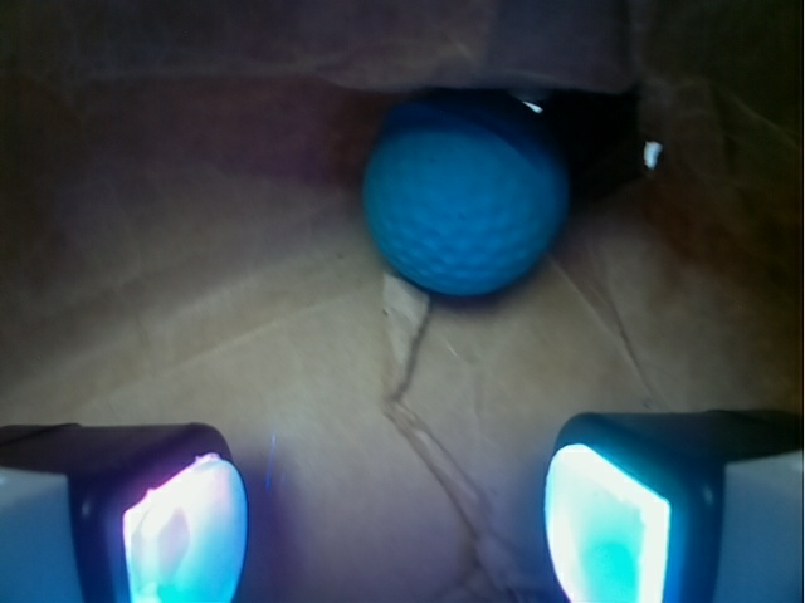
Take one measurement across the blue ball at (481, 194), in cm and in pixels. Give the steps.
Real span ≈ 3.8 cm
Opposite edges: (364, 194), (567, 194)
Apparent span = 567 - 364 = 203 px
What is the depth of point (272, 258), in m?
0.096
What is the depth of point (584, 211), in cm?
9.5
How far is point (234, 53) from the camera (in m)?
0.059
